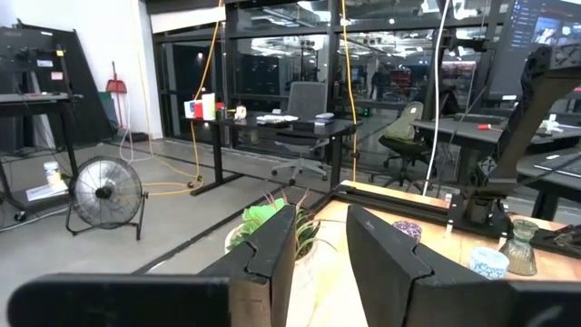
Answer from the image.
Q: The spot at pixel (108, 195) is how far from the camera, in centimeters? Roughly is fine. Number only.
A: 215
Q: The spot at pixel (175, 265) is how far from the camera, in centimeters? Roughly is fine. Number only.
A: 189
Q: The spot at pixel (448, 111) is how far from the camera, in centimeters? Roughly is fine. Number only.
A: 296
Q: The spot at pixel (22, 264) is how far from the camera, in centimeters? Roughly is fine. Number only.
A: 185
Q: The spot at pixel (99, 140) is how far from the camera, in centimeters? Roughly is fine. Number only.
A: 452
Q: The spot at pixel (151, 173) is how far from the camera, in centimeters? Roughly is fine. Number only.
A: 361
